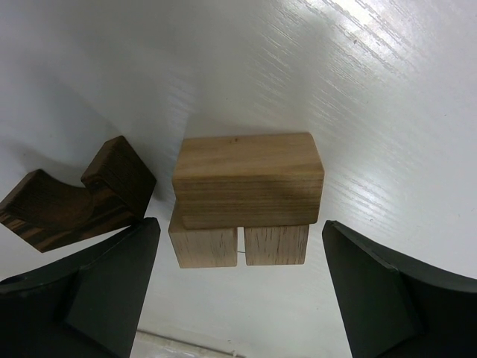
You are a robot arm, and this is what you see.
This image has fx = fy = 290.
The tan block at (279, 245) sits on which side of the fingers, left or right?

Right

